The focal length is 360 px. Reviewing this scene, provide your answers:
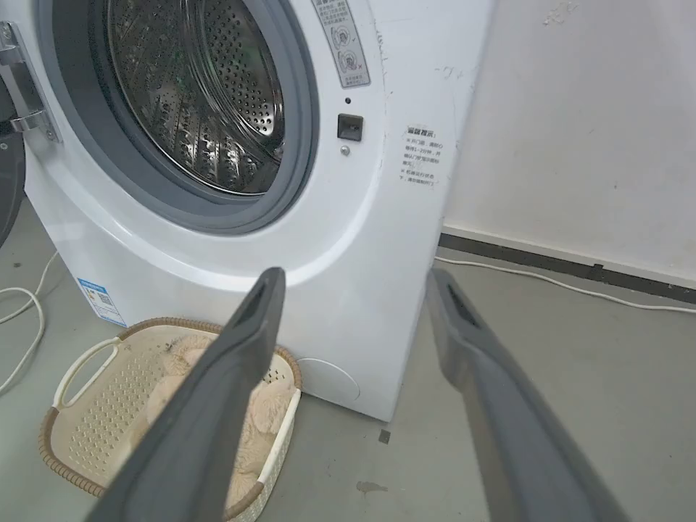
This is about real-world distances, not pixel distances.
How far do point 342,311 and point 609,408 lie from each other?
556mm

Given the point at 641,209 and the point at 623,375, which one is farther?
the point at 641,209

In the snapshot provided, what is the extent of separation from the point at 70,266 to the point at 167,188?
0.289 meters

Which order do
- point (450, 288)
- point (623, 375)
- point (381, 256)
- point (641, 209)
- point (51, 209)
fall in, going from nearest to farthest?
point (450, 288) → point (381, 256) → point (51, 209) → point (623, 375) → point (641, 209)

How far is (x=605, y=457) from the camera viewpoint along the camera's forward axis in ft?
1.856

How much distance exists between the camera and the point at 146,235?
51.3cm

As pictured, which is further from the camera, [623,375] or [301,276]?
[623,375]

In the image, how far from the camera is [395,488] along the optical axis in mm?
525

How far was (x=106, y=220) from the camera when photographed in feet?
1.672

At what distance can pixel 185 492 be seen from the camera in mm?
53

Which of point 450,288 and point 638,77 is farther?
point 638,77

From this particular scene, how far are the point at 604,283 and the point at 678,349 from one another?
199 millimetres

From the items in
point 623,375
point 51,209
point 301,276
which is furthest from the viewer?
point 623,375

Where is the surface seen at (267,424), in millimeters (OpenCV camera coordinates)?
(-106, 213, 460)

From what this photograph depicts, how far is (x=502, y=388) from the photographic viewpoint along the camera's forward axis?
0.073 metres

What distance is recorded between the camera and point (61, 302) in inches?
30.38

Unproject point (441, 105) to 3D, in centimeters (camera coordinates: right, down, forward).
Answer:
(6.9, -11.6, 26.1)

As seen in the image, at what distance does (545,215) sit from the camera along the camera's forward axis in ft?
2.709

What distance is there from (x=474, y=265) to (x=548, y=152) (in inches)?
12.33

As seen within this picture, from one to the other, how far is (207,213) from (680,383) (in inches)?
35.81

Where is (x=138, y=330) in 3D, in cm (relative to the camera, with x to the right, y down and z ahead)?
(-32.3, 10.8, 53.8)

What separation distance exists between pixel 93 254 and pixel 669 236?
3.727ft

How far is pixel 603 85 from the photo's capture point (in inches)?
25.25
